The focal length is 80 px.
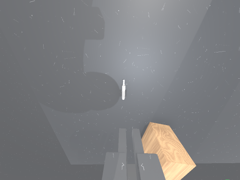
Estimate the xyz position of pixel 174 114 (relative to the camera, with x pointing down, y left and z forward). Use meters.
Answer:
(0.072, -0.158, 0.240)

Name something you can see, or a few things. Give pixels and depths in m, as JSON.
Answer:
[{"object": "block", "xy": [167, 151], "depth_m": 0.180}, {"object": "plug", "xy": [123, 90], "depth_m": 0.201}]

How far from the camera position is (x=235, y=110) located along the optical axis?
0.232 metres

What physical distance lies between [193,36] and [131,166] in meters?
1.638

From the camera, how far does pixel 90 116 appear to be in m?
0.246

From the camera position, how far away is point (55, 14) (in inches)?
5.88

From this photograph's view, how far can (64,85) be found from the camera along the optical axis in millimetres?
206

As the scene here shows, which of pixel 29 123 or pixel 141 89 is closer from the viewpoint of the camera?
pixel 141 89

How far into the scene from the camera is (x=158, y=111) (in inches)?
9.30

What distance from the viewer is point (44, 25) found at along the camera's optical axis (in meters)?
0.156

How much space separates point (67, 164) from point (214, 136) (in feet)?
7.379

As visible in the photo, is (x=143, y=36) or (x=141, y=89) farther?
(x=141, y=89)

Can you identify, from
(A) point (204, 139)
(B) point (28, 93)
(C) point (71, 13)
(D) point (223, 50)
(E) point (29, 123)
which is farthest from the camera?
(E) point (29, 123)

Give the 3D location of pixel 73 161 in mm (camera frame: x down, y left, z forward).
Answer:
(300, 194, 345)

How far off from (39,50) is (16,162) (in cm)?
273.2

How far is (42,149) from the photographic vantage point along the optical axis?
55.06 inches

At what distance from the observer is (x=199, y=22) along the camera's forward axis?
15.2 centimetres

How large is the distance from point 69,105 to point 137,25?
25.1 centimetres
